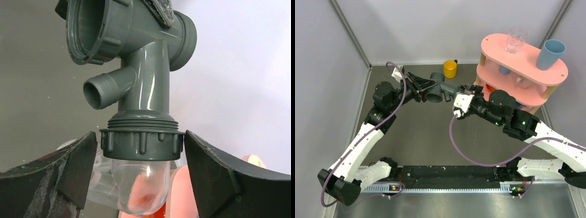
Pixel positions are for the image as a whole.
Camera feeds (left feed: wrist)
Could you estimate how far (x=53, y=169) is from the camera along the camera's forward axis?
0.252 ft

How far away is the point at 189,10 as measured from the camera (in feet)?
2.155

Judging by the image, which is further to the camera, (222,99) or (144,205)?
(222,99)

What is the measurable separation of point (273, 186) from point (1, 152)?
472 mm

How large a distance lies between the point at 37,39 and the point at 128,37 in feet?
1.694

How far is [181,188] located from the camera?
435mm

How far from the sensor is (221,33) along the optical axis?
60.3 centimetres

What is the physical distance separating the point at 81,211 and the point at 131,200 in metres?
0.388

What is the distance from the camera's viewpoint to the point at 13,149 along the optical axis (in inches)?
15.22

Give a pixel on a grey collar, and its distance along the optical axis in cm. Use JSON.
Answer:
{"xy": [141, 145], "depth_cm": 11.8}

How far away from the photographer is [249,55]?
564 millimetres

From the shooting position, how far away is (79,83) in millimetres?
560

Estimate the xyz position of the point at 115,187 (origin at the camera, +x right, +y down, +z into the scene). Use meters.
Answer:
(-0.023, 0.060, 0.137)

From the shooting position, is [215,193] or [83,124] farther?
[83,124]

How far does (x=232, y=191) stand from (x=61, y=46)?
0.621 meters

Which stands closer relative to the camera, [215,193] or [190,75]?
[215,193]

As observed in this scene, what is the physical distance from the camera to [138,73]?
133mm

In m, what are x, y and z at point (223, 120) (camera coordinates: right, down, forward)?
(0.281, 0.035, 0.643)
